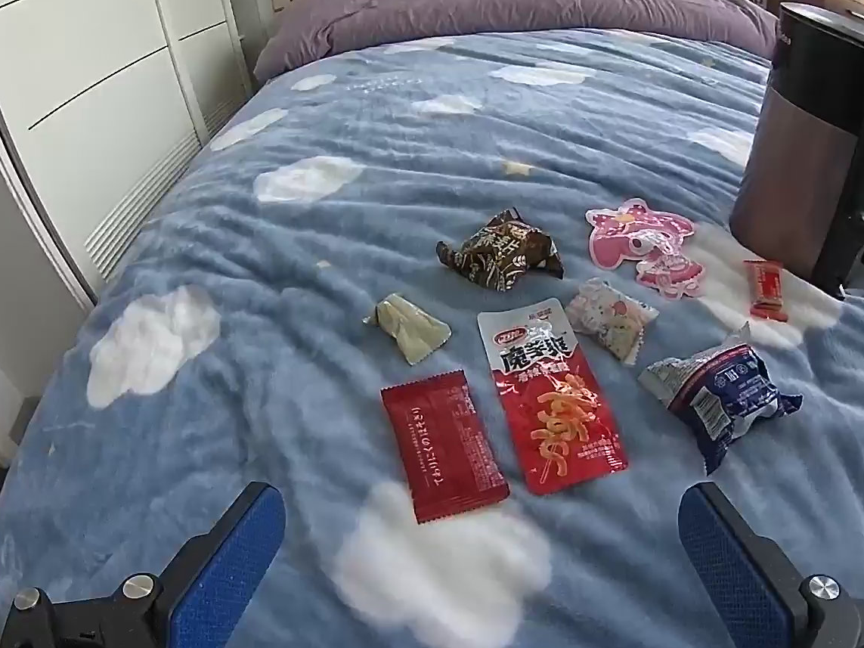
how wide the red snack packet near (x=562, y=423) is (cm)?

6.1 centimeters

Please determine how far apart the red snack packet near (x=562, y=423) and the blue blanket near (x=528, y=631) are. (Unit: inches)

4.9 inches

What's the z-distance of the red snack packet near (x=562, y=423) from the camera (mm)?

275 millimeters

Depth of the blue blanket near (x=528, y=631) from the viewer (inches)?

8.0 inches

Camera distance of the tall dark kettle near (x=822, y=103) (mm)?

234 millimeters

